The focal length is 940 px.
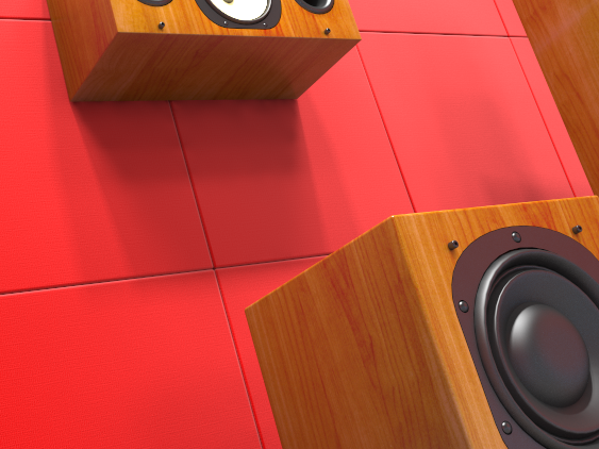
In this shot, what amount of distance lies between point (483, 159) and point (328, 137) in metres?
0.42

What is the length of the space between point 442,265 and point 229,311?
633 millimetres

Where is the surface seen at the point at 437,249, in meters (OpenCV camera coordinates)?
(0.15, 0.03, 1.08)

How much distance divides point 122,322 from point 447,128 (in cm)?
93

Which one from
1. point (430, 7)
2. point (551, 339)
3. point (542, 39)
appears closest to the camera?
point (551, 339)

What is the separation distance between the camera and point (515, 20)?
2406mm

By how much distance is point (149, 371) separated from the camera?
151 cm

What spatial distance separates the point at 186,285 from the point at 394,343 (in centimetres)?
61

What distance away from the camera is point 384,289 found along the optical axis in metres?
1.09

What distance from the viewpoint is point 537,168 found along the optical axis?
7.29ft

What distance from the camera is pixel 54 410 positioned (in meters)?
1.41

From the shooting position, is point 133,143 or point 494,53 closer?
point 133,143

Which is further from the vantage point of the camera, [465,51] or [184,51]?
[465,51]

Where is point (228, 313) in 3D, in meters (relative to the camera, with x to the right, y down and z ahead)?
(-0.12, 0.15, 1.63)

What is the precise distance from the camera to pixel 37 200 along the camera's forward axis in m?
1.52

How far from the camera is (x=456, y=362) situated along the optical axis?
103 centimetres

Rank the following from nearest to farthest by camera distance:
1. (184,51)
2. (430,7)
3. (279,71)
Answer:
(184,51) < (279,71) < (430,7)

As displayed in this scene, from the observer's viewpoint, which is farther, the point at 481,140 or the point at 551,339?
the point at 481,140

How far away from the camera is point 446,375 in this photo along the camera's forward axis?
102 cm

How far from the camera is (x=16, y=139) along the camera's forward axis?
1.54 meters

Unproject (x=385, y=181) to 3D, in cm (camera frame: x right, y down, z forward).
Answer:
(18, -9, 195)

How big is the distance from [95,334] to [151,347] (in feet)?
0.32

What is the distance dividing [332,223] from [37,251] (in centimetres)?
59
